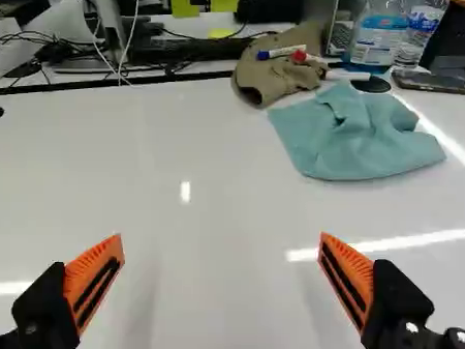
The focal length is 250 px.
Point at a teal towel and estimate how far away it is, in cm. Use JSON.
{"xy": [344, 135], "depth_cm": 36.5}
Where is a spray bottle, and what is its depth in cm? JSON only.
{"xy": [380, 24], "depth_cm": 52.5}
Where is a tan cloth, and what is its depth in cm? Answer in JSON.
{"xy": [261, 83], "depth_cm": 51.3}
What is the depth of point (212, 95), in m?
0.539
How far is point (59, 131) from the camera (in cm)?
44.7
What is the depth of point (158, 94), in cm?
54.6
